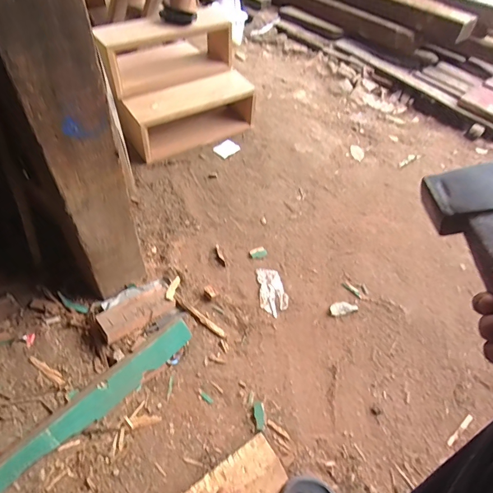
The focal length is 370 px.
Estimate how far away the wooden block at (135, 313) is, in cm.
79.5
